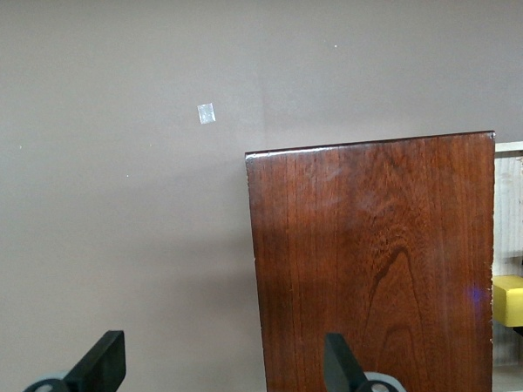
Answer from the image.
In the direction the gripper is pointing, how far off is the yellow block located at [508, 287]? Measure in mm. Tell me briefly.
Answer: 257mm ahead.
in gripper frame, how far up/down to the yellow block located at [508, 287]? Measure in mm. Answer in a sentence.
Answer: The gripper should go 54mm down.
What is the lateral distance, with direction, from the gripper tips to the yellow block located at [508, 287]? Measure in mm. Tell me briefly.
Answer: For the yellow block located at [508, 287]: 342mm right.
